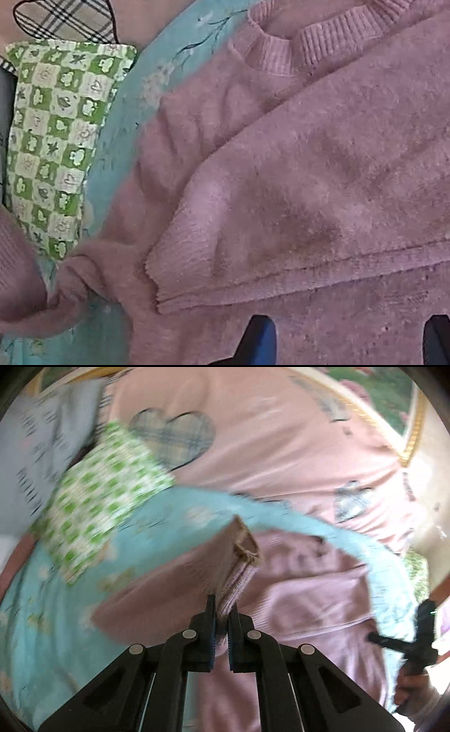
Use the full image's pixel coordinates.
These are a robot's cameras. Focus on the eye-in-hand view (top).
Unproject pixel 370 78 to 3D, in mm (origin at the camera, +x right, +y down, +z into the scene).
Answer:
(84, -64, 237)

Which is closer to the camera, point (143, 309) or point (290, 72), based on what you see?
point (290, 72)

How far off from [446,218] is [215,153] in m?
0.19

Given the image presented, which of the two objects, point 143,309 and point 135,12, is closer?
point 143,309

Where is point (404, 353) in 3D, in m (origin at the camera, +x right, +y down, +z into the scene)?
(0.080, 0.081, 0.171)

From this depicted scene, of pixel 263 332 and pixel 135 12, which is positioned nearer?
pixel 263 332

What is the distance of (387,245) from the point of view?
0.20 metres

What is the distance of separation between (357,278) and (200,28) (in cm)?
35.4

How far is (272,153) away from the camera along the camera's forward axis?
280mm

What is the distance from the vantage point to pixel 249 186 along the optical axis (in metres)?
0.29

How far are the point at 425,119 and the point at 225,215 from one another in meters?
0.16

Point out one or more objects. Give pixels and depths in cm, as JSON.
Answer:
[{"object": "green-and-white checked pillow", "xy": [65, 136], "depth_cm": 61.4}]

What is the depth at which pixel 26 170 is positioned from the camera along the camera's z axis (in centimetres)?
63.8

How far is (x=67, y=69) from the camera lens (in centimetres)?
60.6

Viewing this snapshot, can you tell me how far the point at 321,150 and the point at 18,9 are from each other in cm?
55.8

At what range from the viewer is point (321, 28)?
0.902ft

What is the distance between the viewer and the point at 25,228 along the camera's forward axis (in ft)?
2.14

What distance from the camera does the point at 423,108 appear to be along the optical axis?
0.20 meters
